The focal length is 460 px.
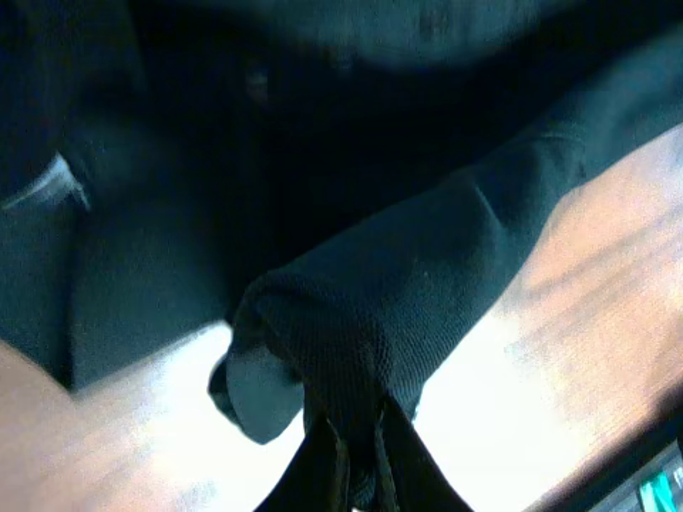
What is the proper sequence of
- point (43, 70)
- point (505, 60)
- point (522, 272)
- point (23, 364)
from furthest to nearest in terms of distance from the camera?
point (522, 272), point (505, 60), point (23, 364), point (43, 70)

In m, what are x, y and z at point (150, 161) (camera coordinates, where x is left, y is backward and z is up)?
(0.073, -0.181, 0.036)

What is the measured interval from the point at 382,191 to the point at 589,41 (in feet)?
0.44

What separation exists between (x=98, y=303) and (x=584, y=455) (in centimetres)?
31.0

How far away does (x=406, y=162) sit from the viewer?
0.21m

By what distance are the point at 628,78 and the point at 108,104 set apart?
9.47 inches

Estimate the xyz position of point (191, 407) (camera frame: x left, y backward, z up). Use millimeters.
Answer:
(70, -219, -71)

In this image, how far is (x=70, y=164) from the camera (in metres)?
0.18

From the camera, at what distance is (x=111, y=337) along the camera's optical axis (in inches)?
7.65

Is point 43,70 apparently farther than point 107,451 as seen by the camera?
No

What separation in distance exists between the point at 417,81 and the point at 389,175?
0.147ft

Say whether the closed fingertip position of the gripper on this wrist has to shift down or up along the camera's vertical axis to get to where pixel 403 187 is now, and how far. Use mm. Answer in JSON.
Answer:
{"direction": "up", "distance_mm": 66}

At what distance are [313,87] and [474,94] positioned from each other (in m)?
0.08

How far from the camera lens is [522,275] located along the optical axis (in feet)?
0.84

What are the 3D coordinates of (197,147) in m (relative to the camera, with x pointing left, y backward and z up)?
(0.057, -0.185, 0.043)

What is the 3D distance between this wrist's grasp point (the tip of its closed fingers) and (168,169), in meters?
0.13

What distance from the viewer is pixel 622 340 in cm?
29.0

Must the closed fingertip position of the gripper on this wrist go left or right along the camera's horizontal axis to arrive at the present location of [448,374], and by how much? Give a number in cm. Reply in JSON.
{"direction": "right", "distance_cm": 5.7}

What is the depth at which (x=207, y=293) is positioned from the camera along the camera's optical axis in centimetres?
19.7

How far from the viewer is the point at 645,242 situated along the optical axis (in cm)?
27.7

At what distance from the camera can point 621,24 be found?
0.749 ft

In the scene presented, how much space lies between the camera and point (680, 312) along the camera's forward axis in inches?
11.83

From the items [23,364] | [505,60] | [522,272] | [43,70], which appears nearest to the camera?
[43,70]

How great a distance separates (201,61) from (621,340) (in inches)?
11.43

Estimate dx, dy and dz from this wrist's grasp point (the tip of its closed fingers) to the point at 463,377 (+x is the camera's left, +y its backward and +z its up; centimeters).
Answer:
(-6.6, -16.5, -3.6)

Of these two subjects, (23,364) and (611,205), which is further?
(611,205)

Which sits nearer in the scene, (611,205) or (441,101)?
(441,101)
